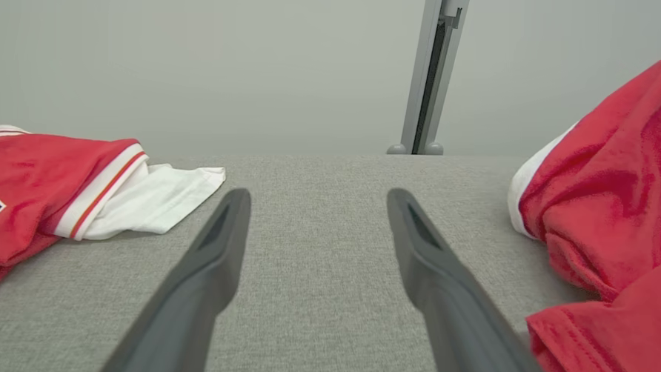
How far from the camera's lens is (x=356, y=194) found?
1.089ft

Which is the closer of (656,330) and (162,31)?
(656,330)

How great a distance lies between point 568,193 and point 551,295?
7.0 cm

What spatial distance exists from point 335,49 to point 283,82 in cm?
10.9

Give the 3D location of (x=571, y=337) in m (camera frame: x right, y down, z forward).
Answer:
(0.120, 0.076, 0.179)

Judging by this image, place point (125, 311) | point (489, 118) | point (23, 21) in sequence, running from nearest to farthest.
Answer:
point (125, 311), point (23, 21), point (489, 118)

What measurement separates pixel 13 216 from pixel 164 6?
0.45 metres

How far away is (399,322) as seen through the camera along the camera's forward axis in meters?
0.21

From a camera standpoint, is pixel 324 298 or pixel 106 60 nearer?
pixel 324 298

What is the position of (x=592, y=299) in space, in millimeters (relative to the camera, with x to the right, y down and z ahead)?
(170, 74, 232)

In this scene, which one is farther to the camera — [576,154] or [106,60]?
[106,60]

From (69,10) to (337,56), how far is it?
1.426 feet

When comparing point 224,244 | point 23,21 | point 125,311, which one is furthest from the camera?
point 23,21

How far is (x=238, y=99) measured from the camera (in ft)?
2.12

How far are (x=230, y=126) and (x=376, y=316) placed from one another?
0.54 m

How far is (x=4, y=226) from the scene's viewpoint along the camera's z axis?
223 millimetres

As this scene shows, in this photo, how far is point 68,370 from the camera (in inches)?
7.00

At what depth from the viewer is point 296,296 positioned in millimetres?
224

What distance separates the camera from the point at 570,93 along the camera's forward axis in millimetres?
715

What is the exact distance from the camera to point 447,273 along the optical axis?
76 millimetres

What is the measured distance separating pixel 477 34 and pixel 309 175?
0.48 m

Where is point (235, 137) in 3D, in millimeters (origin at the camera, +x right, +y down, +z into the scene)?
(-183, -93, 684)

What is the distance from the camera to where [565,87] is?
708mm
